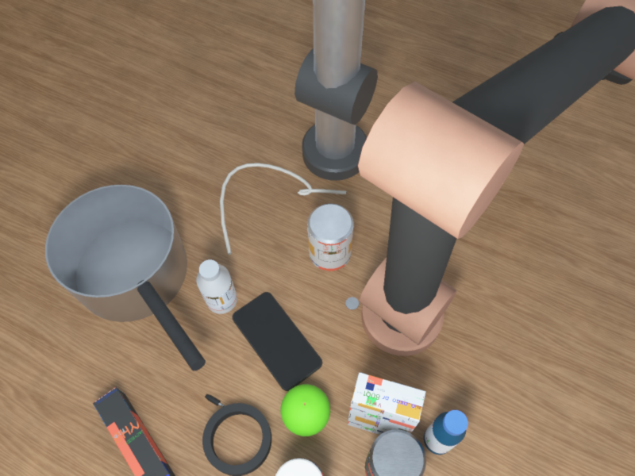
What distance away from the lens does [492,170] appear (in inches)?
18.26

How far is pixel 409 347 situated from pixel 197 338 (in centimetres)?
34.3

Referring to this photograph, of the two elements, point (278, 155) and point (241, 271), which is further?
point (278, 155)

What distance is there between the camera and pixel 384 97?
1.187 m

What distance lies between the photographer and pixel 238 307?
3.198 ft

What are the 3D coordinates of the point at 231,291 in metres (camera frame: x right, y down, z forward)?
(-0.138, 0.086, 0.930)

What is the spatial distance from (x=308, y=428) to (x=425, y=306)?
241 mm

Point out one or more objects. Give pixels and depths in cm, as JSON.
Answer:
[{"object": "box", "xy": [384, 405], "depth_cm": 73.5}, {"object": "pot", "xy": [120, 256], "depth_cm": 101.9}]

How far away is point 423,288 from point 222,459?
40.3cm

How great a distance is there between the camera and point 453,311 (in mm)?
966

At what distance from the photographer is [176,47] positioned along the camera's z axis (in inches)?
49.68

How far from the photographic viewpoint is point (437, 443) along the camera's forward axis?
0.798 metres

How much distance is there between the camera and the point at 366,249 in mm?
1023

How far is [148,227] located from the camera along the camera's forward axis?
1046 millimetres

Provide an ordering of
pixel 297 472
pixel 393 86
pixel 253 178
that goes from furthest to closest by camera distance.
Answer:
pixel 393 86, pixel 253 178, pixel 297 472

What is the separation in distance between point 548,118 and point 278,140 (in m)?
0.626

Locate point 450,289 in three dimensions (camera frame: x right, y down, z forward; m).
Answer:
(0.193, 0.076, 0.844)

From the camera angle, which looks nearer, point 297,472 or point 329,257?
point 297,472
